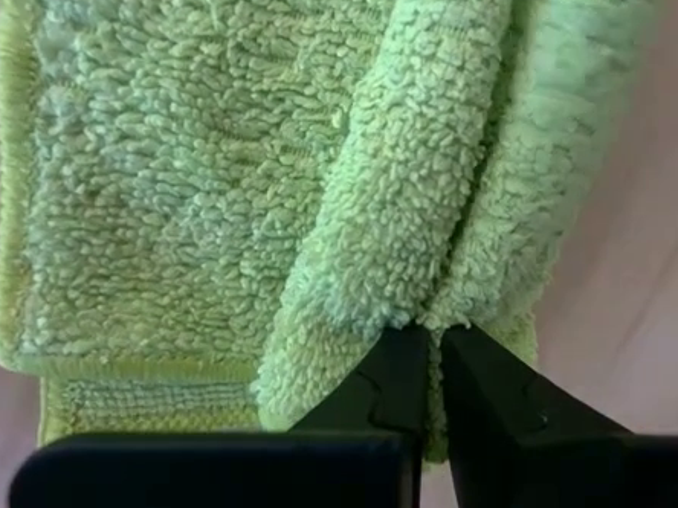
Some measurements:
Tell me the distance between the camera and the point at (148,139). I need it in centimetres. 10.5 cm
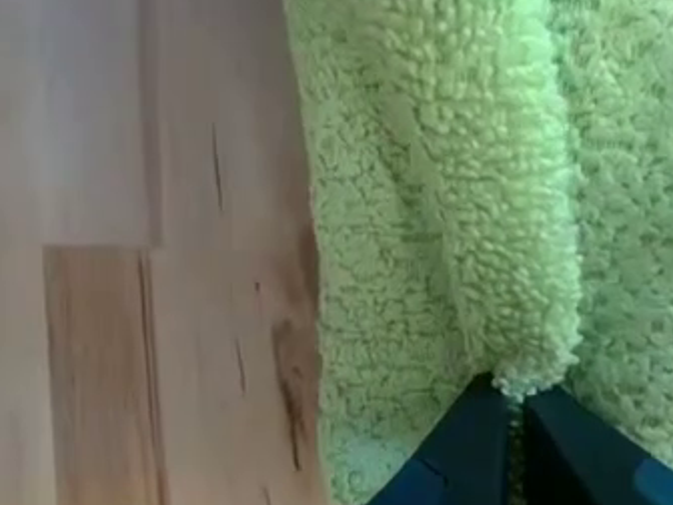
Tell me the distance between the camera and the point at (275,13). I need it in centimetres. 13.4 cm
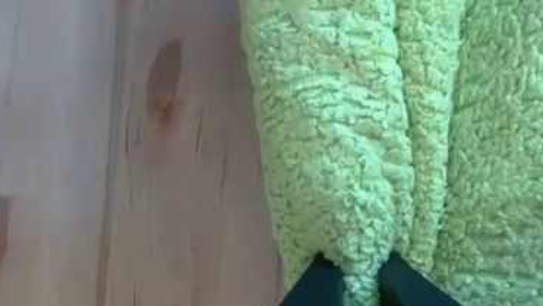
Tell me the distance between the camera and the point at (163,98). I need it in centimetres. 17.4 cm
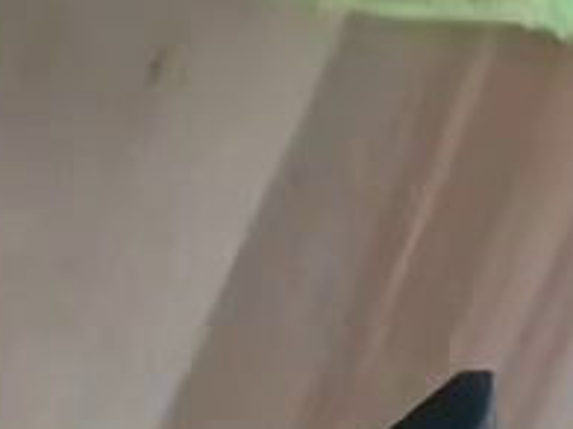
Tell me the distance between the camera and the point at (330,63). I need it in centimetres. 13.3 cm
